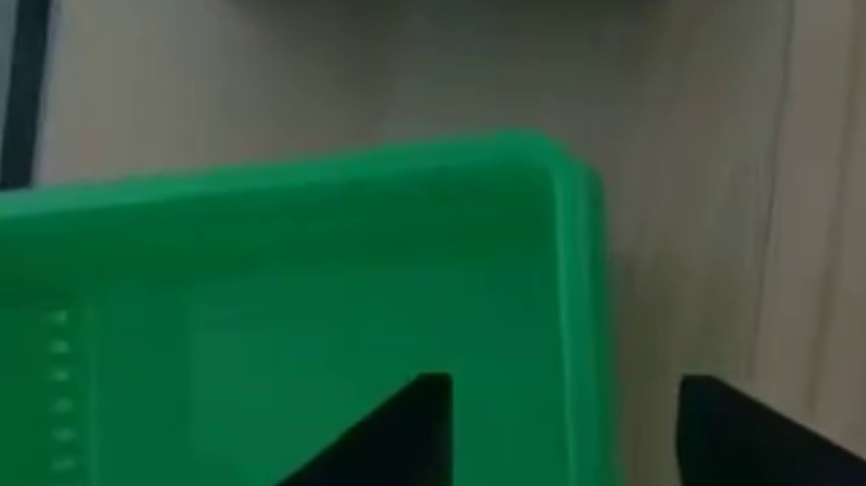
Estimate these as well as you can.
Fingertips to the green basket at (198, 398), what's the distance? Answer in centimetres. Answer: 12.7
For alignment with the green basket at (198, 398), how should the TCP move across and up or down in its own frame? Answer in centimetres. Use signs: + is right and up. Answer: -8.2, -4.3
